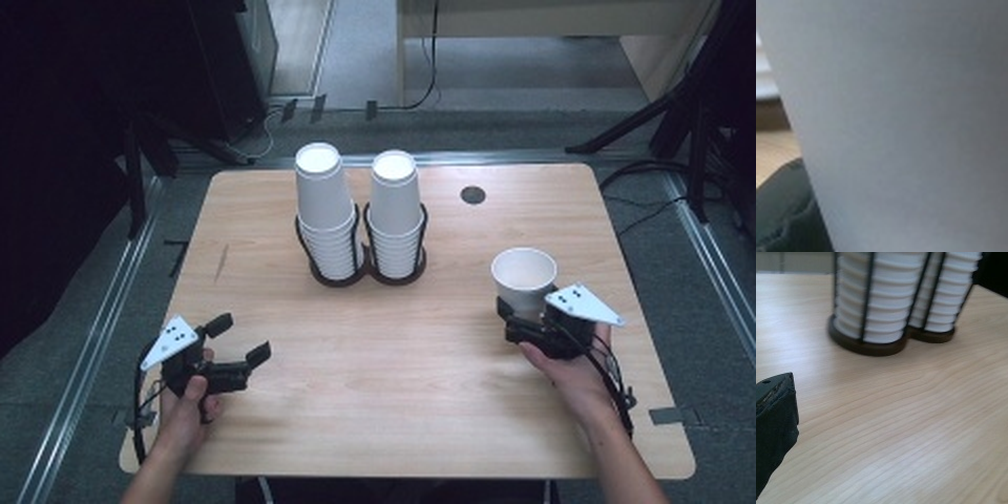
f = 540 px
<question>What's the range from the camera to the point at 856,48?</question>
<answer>4.7cm.</answer>
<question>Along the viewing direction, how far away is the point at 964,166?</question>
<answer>4.7cm.</answer>
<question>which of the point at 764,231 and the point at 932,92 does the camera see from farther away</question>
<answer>The point at 764,231.</answer>
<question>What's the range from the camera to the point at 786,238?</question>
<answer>7.4cm.</answer>
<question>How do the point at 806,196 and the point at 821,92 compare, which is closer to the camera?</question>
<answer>The point at 821,92.</answer>
